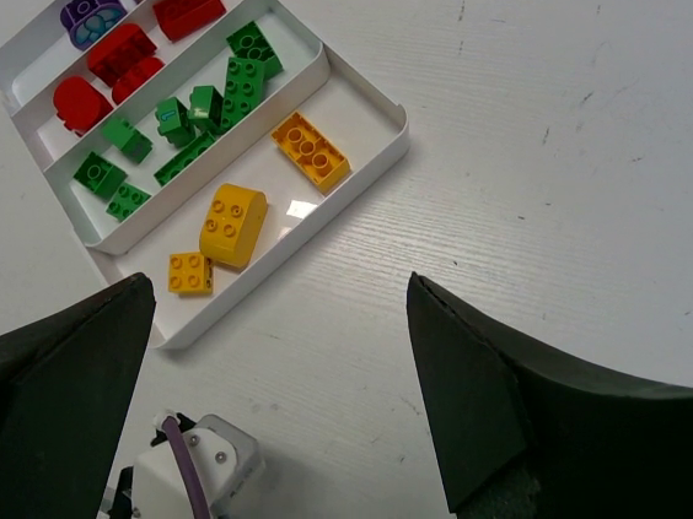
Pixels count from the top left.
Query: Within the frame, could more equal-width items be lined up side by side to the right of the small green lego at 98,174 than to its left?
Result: yes
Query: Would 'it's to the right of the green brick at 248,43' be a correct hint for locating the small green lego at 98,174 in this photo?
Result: no
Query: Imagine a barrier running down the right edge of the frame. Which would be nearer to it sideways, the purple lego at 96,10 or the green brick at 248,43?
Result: the green brick
